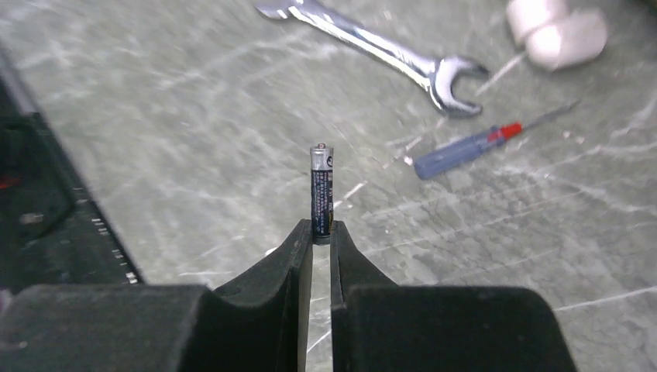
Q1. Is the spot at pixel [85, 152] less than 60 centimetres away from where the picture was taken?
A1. Yes

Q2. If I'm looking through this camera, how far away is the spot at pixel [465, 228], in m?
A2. 0.266 metres

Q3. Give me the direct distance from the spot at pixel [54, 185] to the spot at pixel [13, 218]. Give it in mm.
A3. 56 millimetres

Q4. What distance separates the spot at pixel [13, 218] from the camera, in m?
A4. 0.332 metres

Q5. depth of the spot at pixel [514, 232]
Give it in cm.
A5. 25.9 centimetres

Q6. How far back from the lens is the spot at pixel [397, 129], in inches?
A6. 11.1 inches

